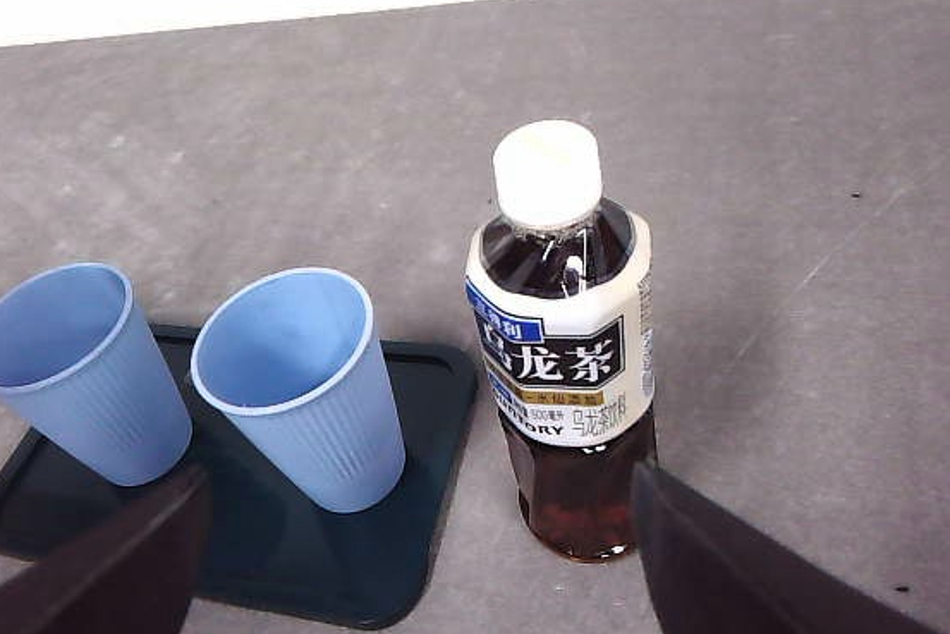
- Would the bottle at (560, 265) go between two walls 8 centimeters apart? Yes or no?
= yes
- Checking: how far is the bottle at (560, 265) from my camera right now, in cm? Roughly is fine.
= 23
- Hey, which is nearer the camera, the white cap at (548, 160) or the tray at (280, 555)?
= white cap
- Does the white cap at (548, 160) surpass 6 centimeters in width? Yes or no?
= no
